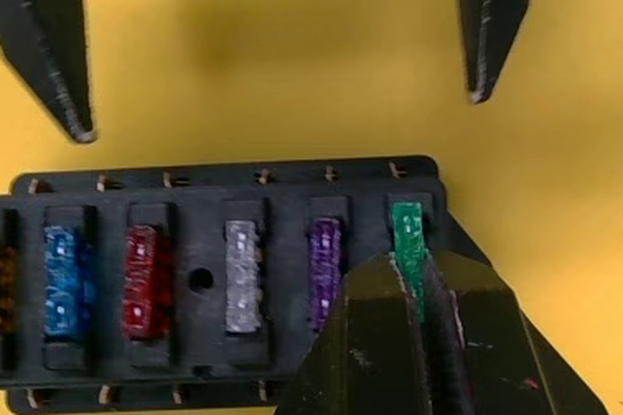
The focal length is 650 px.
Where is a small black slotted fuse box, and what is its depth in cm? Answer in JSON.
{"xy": [162, 285], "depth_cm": 11.5}
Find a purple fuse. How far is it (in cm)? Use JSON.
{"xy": [330, 256], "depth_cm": 11.4}
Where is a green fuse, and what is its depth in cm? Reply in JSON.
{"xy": [407, 214], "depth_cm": 11.6}
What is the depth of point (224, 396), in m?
0.129
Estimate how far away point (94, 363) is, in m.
0.116
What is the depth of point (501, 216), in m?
0.142
